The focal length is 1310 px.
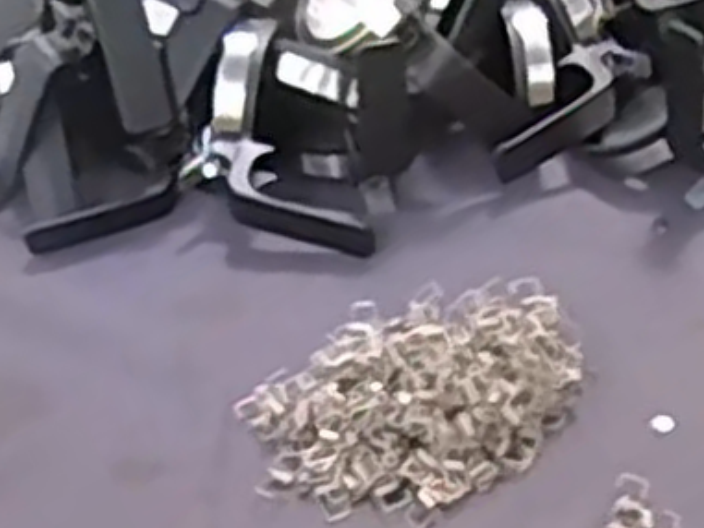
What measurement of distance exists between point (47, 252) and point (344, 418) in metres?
0.20

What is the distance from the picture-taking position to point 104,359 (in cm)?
55.3

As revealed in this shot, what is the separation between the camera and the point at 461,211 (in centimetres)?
59.8

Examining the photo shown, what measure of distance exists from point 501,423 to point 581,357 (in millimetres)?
60

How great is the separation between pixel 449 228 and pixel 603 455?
0.490 feet

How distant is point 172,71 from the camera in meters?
0.60

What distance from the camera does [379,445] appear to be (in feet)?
1.55

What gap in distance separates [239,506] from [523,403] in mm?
112

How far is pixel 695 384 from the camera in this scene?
0.50 meters

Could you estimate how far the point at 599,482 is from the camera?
0.47m

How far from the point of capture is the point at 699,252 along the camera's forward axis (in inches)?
22.02

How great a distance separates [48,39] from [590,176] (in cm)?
25.0

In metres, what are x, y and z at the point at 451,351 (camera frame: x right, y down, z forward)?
(0.037, 0.032, 0.481)

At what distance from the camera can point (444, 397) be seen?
1.553 feet

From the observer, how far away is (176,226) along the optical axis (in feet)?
2.02

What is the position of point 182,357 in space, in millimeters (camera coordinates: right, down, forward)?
(-70, 39, 546)

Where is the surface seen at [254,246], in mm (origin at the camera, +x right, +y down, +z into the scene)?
(-44, -7, 598)

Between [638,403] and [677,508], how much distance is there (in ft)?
0.18
